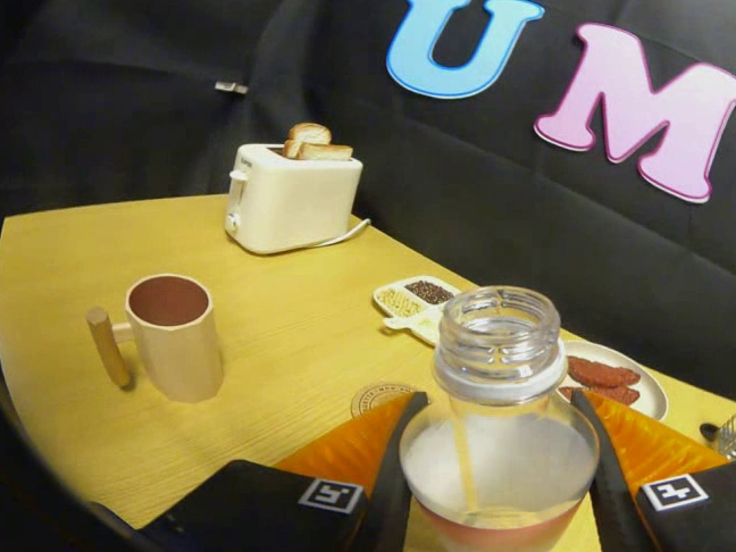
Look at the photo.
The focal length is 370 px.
Of the bottle at (499,457) and the toaster at (291,198), the lower depth value goes to the bottle.
Of the plate at (649,394) and point (442,130), the more remote from the camera is point (442,130).
In camera coordinates, the pale wooden counter at (279,354) has a depth of 38.5 centimeters.
Seen from the camera, point (595,298) lies at a depth of 58.3 centimeters.
The Euclidean distance from point (286,448) to the bottle at (499,457) measures 23.8 centimeters.
The photo places point (286,448) at a depth of 27.2 centimeters.
The toaster at (291,198) and point (624,411) sit about 52.4 centimeters from each other.
